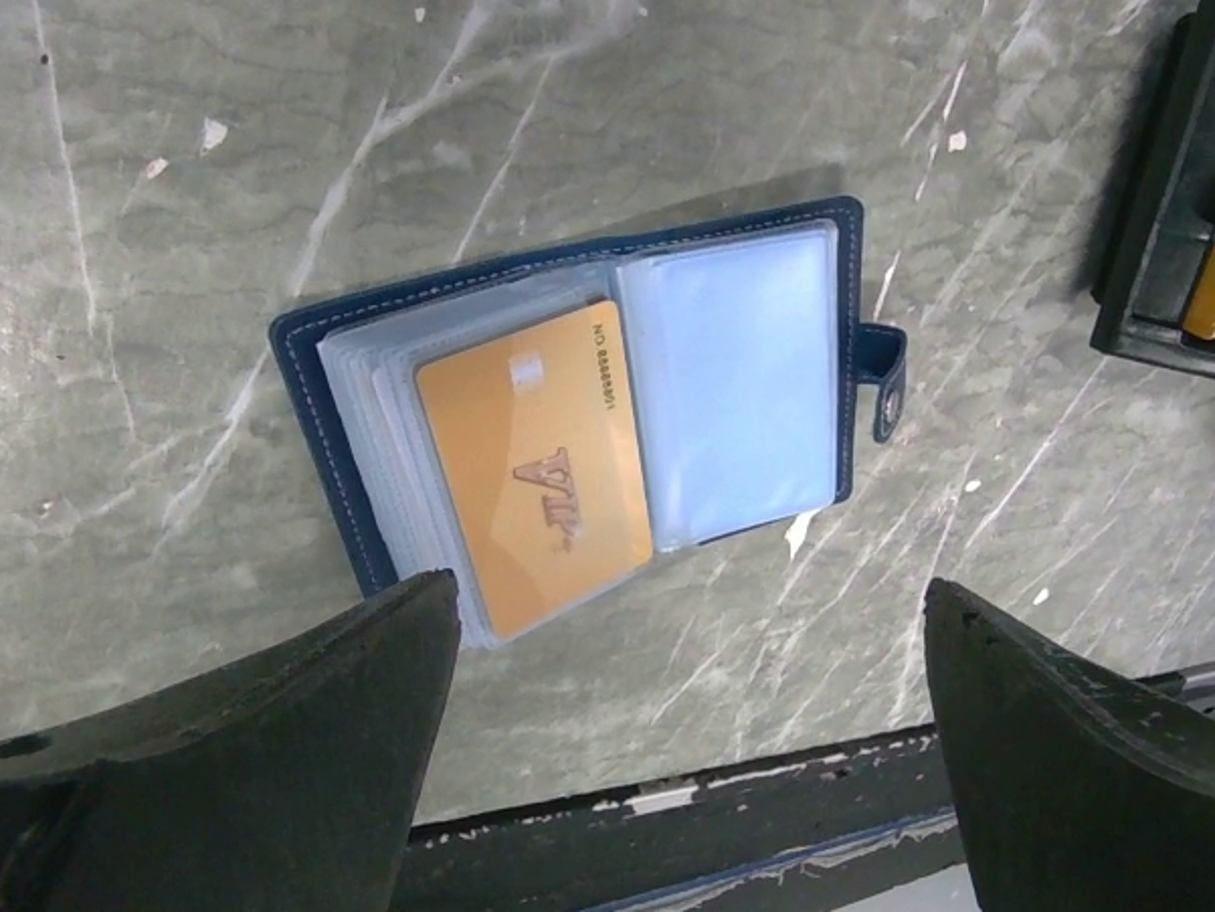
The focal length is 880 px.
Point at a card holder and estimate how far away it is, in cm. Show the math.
Position in the image: (722, 298)
Edge pixels: (330, 499), (857, 321)
Size in the image = √((857 - 330)² + (499 - 321)²) = 556 px
Real size ≈ 15.3 cm
Distance from the camera = focal length · real size / size in the image = 880 · 15.3 / 556 = 24.2 cm
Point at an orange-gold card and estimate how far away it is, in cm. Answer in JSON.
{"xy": [526, 399], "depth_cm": 21.7}
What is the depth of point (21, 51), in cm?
15.6
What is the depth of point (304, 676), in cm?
9.6
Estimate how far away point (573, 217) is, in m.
0.222
